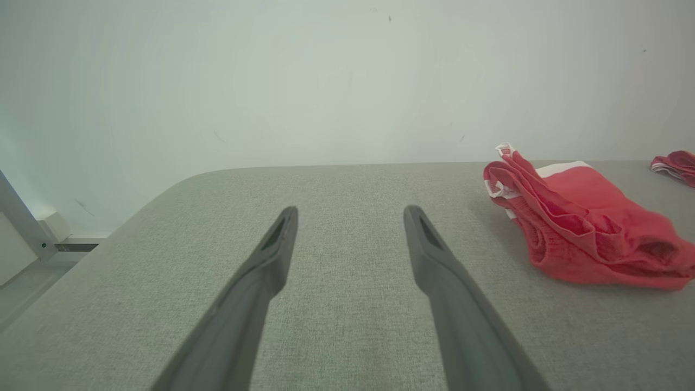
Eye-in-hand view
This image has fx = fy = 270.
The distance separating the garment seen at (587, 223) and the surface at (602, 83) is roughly 63 cm.
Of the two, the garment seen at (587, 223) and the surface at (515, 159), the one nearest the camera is the garment seen at (587, 223).
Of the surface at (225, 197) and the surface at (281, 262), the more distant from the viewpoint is the surface at (225, 197).
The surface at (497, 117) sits 62 cm from the camera.
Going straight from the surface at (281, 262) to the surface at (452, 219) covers 27 cm.
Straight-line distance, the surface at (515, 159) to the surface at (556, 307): 15 cm.
